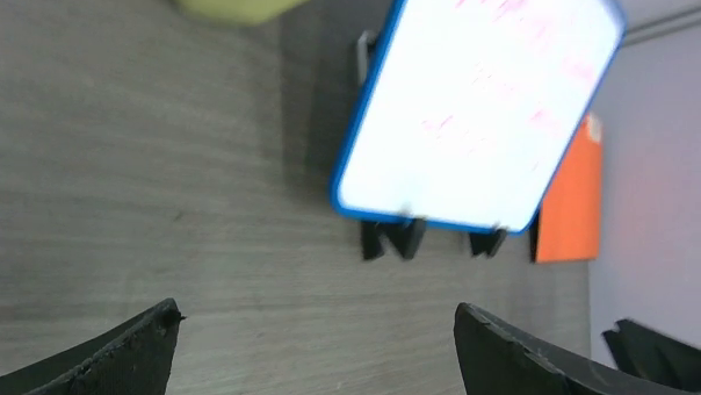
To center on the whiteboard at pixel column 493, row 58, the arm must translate right.
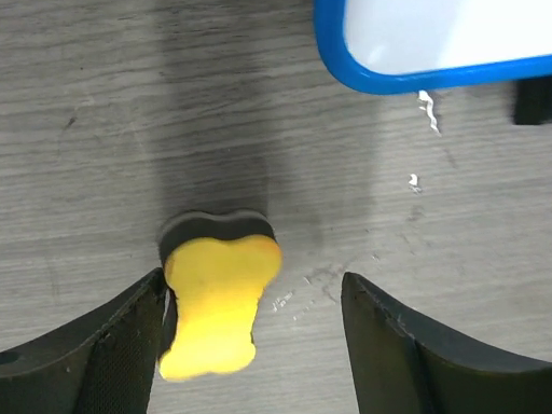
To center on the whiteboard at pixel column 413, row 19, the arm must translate right.
